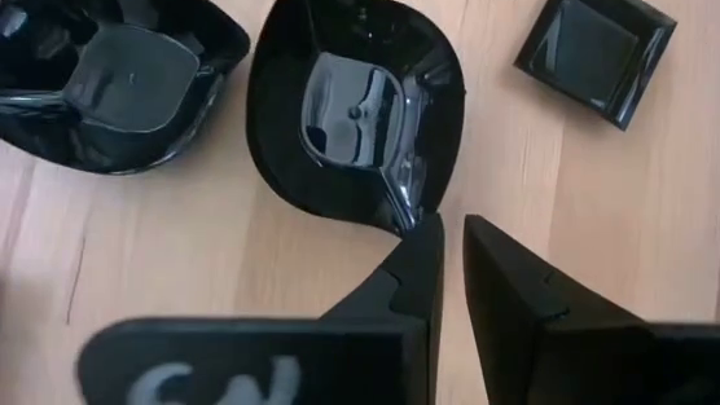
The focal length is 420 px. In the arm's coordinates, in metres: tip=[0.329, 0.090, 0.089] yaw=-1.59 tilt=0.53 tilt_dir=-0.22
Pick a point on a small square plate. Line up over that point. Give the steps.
Small square plate: at (600, 35)
Spot straight below the gripper: (414, 241)
Gap right in the image ~ 0.089 m
Gap up in the image ~ 0.101 m
Image right, in the arm's axes = (cos(yaw), sin(yaw)) = (cos(-1.59), sin(-1.59)) = (-0.019, -1.000)
Image up, in the arm's axes = (-sin(yaw), cos(yaw)) = (1.000, -0.019)
Move = gap right * image right + gap up * image up = 0.089 * (-0.019, -1.000) + 0.101 * (1.000, -0.019) = (0.099, -0.091) m
Goal = tip + move = (0.329, 0.090) + (0.099, -0.091) = (0.428, -0.001) m
Distance to move = sqrt(0.099**2 + (-0.091)**2) = 0.134 m
Lined up to begin with (within 0.02 m)? 0.134 >= 0.02, so no
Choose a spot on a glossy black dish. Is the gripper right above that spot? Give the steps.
Glossy black dish: at (122, 48)
Spot straight below the gripper: (414, 241)
Gap right in the image ~ -0.132 m
Gap up in the image ~ 0.083 m
Image right, in the arm's axes = (cos(yaw), sin(yaw)) = (cos(-1.59), sin(-1.59)) = (-0.019, -1.000)
Image up, in the arm's axes = (-sin(yaw), cos(yaw)) = (1.000, -0.019)
Move = gap right * image right + gap up * image up = -0.132 * (-0.019, -1.000) + 0.083 * (1.000, -0.019) = (0.086, 0.130) m
Goal = tip + move = (0.329, 0.090) + (0.086, 0.130) = (0.415, 0.220) m
Distance to move = sqrt(0.086**2 + 0.130**2) = 0.156 m
Lined up (within 0.02 m)? 0.156 >= 0.02, so no
